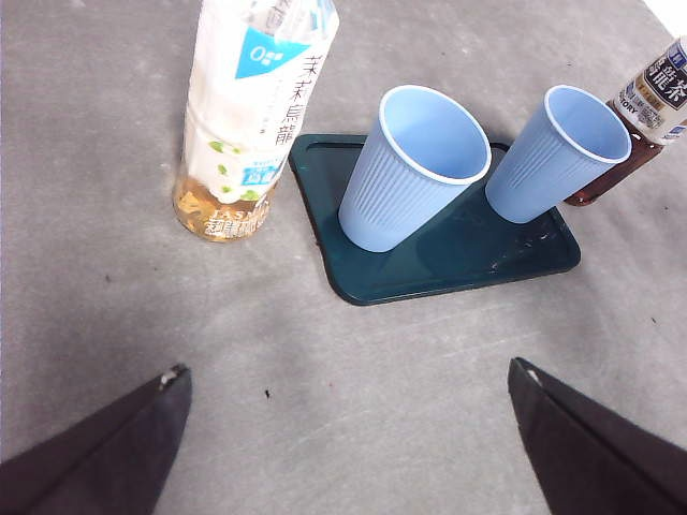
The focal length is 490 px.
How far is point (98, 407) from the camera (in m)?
0.27
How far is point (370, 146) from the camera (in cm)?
32.3
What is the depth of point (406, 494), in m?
0.31
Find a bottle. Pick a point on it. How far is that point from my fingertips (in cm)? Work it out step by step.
Where the fingertips would meet: at (355, 375), depth ≈ 12.3 cm
Bottle: at (649, 104), depth ≈ 42.4 cm
Forward = object depth - fingertip depth = 42.4 - 12.3 = 30.1 cm
Right of the fingertips ≈ 25.7 cm
Down from the fingertips ≈ -16.3 cm
Straight-line distance = √(forward² + right² + down²) = √(30.1² + 25.7² + (-16.3)²) = 42.8 cm
